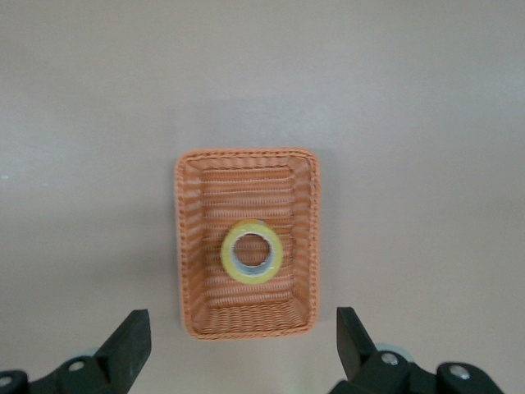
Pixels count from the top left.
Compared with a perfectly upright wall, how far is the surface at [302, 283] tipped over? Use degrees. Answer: 23 degrees
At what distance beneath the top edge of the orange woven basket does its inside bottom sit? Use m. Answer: 0.07 m
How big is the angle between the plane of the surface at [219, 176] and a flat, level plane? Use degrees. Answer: 4 degrees
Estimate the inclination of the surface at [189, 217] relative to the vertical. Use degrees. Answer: 24 degrees
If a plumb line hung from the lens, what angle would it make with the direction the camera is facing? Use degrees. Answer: 8 degrees
